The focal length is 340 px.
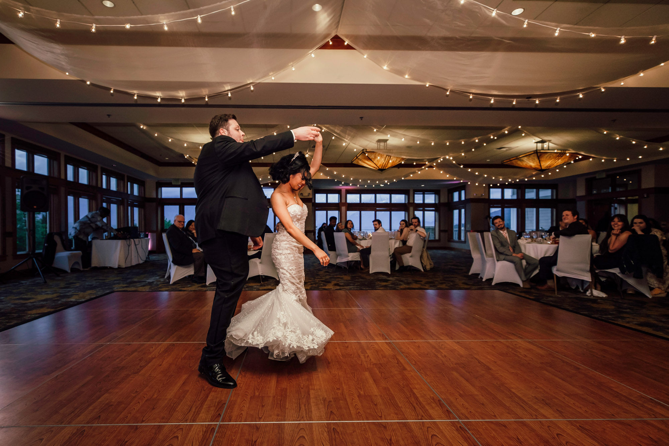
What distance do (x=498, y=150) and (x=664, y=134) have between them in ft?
12.4

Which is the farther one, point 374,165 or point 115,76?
point 374,165

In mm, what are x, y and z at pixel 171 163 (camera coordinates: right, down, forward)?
(-6124, -2249, 12828)

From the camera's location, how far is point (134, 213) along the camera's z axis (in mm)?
13133

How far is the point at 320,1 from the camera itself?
2775mm

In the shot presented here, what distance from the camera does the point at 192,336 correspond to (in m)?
2.87

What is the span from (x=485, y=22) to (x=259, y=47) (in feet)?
6.44

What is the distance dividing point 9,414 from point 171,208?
1393cm

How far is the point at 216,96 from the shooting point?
12.8 feet

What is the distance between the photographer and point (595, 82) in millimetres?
3479

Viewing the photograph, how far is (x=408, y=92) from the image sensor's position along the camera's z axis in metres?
5.08

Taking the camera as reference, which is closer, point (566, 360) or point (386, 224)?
point (566, 360)

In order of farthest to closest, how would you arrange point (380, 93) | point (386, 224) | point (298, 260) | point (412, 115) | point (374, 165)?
point (386, 224)
point (374, 165)
point (412, 115)
point (380, 93)
point (298, 260)

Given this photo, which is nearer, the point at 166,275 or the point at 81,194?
the point at 166,275

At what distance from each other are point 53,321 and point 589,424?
14.3 ft

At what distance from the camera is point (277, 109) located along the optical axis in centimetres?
584

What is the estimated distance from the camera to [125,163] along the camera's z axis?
10344mm

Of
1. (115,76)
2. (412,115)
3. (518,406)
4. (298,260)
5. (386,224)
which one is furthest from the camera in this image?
(386,224)

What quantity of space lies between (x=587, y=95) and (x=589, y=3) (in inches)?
65.0

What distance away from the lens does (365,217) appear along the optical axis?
669 inches

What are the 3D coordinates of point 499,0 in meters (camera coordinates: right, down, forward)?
(1.75, -2.36, 3.62)

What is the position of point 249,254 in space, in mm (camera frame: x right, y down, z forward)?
(-1548, 566, 6211)

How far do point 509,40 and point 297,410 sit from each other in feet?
10.7
